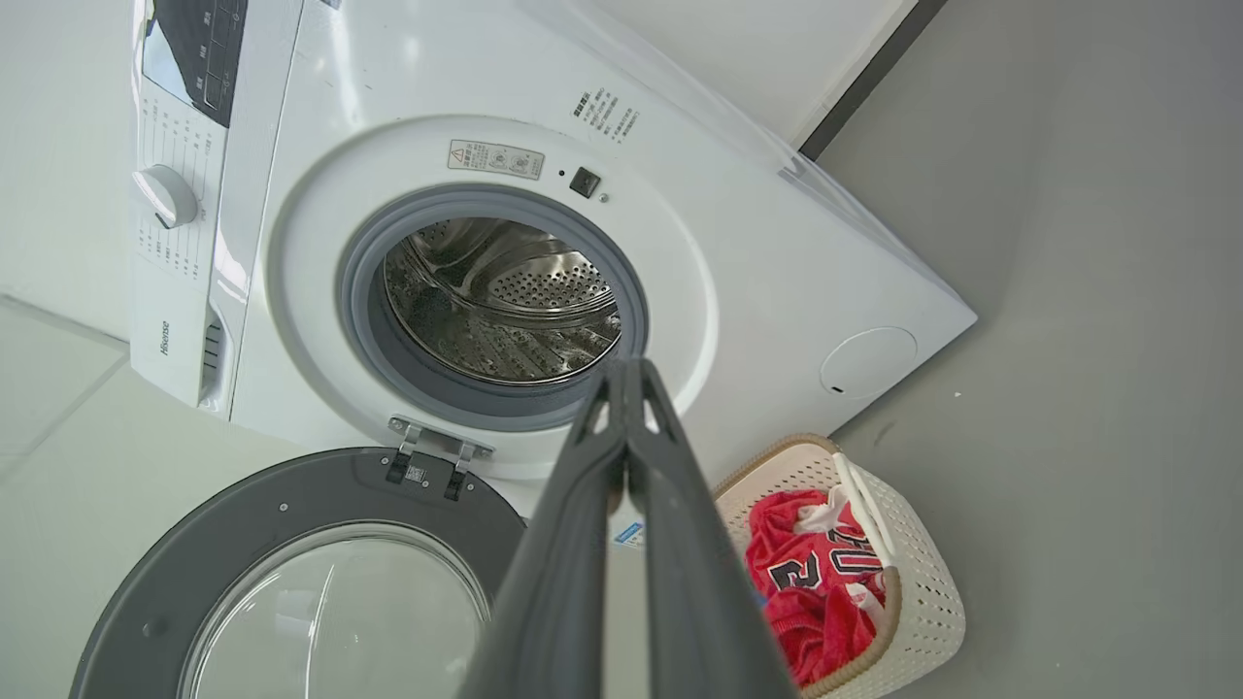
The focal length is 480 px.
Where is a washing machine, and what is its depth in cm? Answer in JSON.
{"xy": [463, 210], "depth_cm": 45.1}
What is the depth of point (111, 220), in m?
1.03
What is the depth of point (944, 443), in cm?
53.8
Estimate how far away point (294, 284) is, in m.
0.49
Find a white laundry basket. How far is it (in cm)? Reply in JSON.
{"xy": [804, 464], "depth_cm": 56.5}
